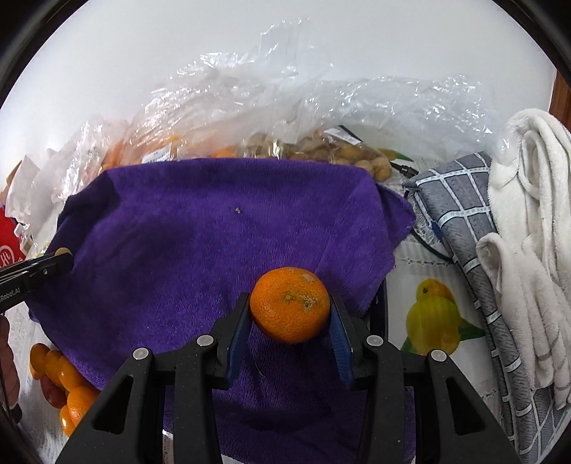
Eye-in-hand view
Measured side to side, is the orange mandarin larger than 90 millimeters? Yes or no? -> No
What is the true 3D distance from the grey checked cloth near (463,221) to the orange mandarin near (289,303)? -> 153 millimeters
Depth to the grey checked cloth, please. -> 137 millimeters
